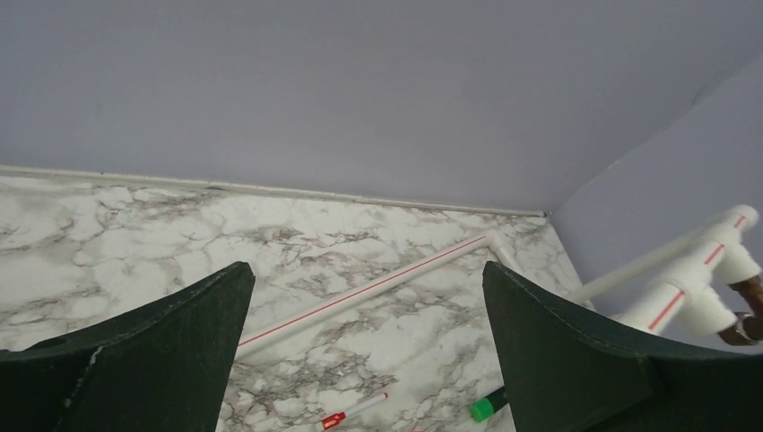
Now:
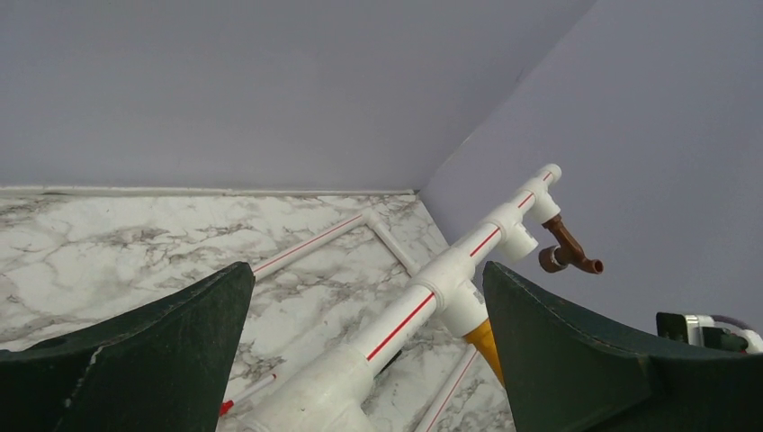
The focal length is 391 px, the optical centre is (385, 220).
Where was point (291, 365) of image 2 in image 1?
[402, 386]
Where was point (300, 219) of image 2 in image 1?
[424, 233]
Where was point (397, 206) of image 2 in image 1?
[524, 229]
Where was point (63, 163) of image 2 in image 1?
[225, 162]
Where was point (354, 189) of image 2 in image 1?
[481, 206]
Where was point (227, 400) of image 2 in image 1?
[338, 411]
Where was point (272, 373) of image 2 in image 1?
[384, 391]
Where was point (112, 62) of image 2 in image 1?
[277, 74]
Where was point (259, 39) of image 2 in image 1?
[413, 51]
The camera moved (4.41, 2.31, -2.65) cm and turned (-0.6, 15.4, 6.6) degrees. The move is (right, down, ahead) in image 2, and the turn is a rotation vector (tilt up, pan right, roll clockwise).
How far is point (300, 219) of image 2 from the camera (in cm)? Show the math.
Same point in image 1: (424, 233)
Lens distortion: small
With the camera's turn undone = (424, 233) rotated by (0.6, -15.4, -6.6) degrees = (319, 230)
Shift in x = 319 − 300 = 19 px
Pixels from centre = 319 − 385 = -66 px
Depth = (focal length × move right − pixels from centre × move ahead) ÷ shift = (391 × 4.41 − (-66) × (-2.65)) ÷ 19 = (1724.31 − 174.9) ÷ 19 = 1549.41 ÷ 19 = 81.5 cm
